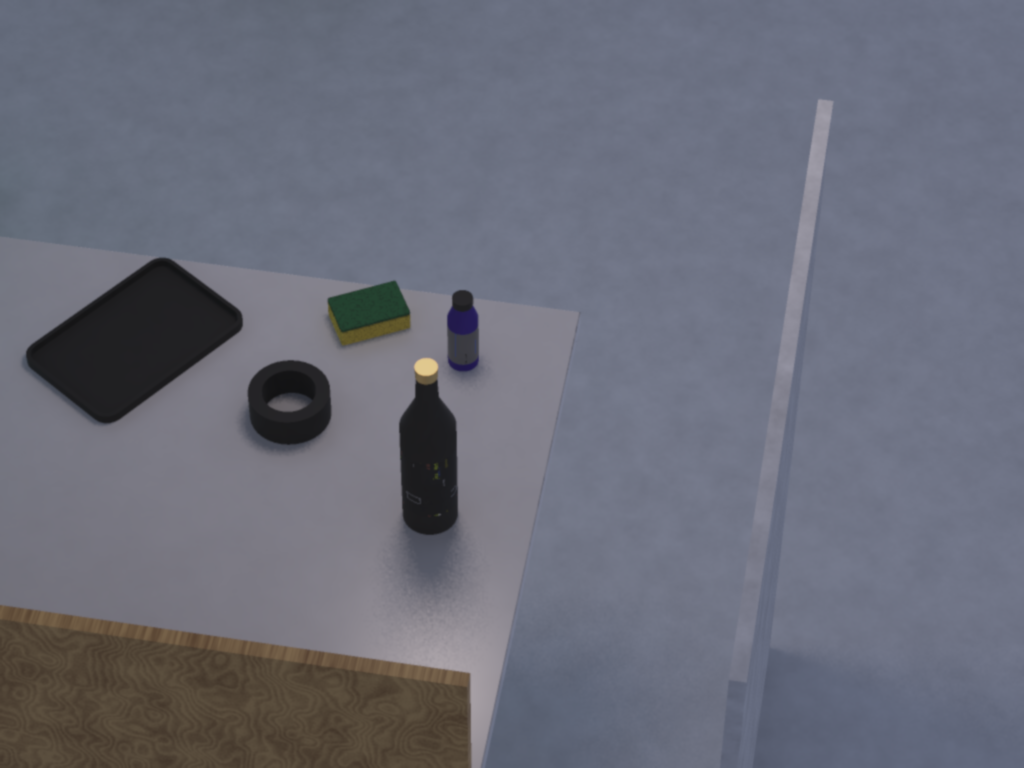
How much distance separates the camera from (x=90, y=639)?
344.1cm

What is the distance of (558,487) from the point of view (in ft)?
16.528

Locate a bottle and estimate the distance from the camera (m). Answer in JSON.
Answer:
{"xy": [463, 332], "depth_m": 4.136}

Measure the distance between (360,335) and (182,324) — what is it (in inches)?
10.23

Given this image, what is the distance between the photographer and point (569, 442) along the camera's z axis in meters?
5.104

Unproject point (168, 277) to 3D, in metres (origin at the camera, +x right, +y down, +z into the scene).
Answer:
(-0.502, -0.156, 4.313)

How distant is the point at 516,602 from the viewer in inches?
154.68

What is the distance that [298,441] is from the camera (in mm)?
4105

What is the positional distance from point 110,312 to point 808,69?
1.932 meters

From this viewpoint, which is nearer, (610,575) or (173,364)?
(173,364)

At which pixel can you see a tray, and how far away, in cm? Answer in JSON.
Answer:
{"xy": [134, 339], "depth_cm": 423.3}

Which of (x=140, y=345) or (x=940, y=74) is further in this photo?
(x=940, y=74)

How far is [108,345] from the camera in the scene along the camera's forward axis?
4225 mm

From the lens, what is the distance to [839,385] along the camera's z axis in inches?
204.42

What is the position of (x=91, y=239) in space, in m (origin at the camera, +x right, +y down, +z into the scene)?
(-0.772, -0.265, 5.421)

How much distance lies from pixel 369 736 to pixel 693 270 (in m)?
2.046

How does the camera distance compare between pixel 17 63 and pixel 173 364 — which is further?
pixel 17 63

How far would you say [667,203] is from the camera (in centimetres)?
548.7

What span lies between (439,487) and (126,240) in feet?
5.442
